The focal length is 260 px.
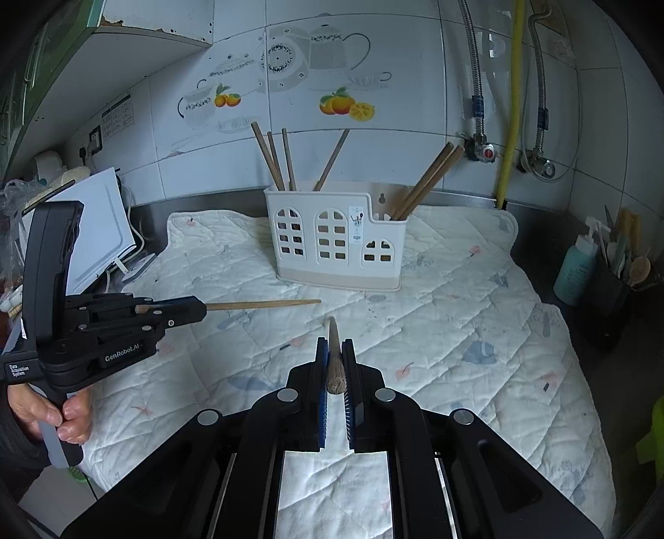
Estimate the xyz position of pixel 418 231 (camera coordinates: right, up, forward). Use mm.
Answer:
(163, 95, 453)

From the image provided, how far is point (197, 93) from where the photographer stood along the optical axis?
386mm

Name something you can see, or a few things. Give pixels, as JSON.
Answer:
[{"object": "steel kitchen counter", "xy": [552, 232]}, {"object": "white appliance", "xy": [104, 232]}]

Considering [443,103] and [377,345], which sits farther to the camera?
[443,103]

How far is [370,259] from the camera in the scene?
34.5 cm

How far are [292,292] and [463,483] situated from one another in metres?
0.345

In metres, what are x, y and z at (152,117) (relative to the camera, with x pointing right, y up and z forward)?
(-0.444, 0.411, 0.419)

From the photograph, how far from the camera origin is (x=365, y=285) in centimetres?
36.8

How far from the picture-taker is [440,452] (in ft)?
0.201

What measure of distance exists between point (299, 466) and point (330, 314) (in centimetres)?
19.4

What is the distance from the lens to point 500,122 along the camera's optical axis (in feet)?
1.090

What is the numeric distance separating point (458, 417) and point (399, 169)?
1.510 ft

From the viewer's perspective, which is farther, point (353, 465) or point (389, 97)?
point (389, 97)

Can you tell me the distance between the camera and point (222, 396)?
0.743 feet

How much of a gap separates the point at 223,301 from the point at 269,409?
32.4 cm

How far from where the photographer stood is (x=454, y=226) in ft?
1.426

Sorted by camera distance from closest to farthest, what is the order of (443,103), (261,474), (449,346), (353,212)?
1. (261,474)
2. (449,346)
3. (353,212)
4. (443,103)

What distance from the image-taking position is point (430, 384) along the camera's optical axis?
0.230 m
